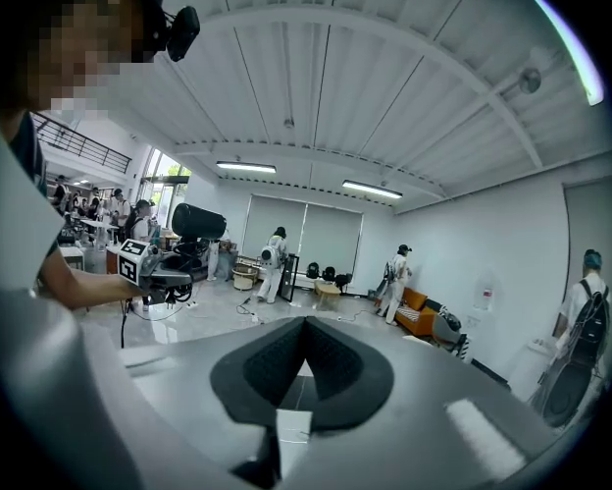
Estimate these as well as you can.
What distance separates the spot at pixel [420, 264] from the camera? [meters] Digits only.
3.1
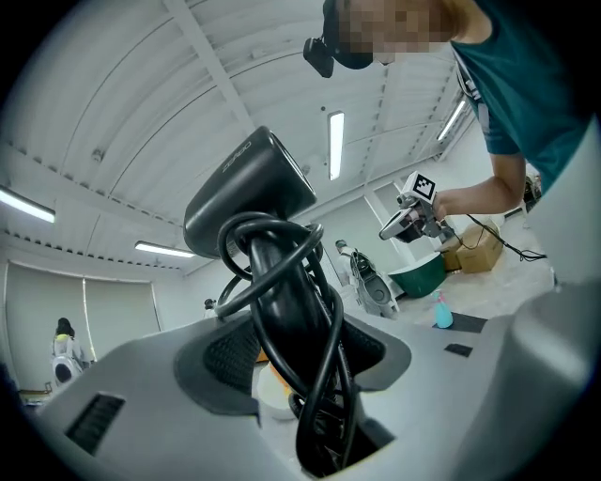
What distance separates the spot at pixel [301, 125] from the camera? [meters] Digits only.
1.5
